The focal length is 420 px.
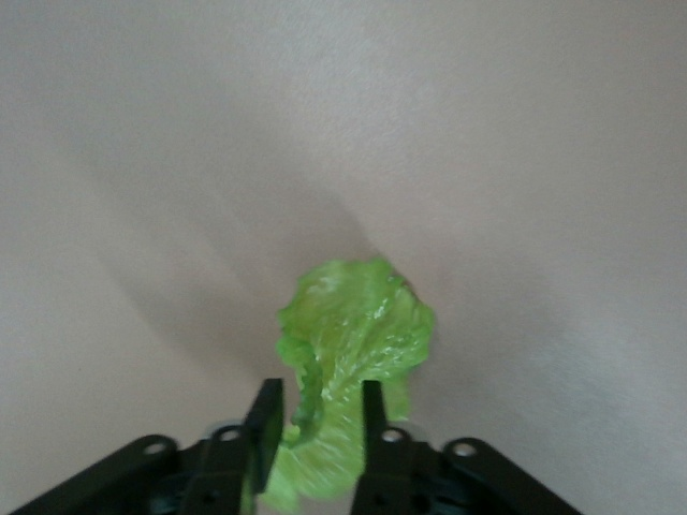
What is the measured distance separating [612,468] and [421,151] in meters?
0.205

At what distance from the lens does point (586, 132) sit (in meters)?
0.203

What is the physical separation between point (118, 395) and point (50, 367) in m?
0.049

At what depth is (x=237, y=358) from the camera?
24.9cm

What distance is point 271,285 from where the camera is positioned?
238 mm

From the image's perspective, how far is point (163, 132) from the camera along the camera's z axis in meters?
0.232

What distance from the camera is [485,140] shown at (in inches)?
8.25

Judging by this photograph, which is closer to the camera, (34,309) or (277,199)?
(277,199)

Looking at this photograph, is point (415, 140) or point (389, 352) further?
point (415, 140)

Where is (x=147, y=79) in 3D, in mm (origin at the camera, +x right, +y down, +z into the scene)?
(-110, -101, 228)

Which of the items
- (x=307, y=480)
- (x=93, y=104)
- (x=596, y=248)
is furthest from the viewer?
(x=93, y=104)

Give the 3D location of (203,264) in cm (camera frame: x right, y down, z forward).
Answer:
(-8.4, 0.1, 24.2)

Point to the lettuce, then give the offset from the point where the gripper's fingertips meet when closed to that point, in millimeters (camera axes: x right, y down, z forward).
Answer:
(361, 321), offset (17, -35, 27)

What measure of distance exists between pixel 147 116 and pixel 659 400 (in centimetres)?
31.9

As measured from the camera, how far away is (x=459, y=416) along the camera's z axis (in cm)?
23.7

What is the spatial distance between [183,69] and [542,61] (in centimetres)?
18.6

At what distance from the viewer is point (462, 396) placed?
235 millimetres

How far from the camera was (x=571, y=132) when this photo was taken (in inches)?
8.02
